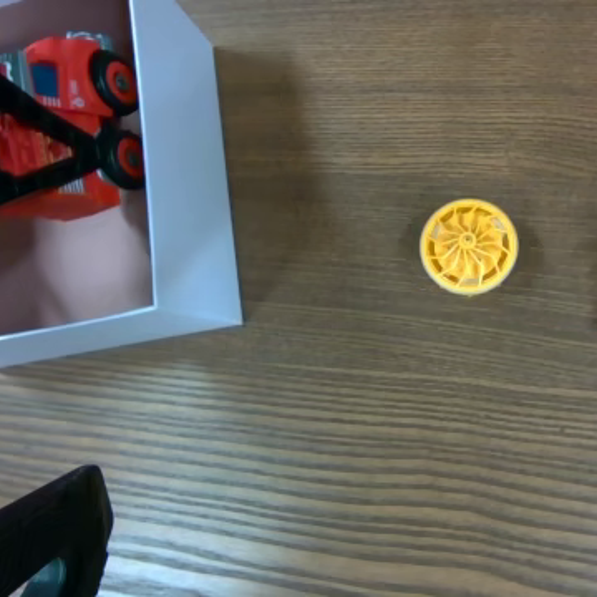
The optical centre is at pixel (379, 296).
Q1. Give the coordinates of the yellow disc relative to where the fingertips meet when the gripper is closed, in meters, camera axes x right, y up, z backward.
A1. (0.047, 0.068, -0.191)

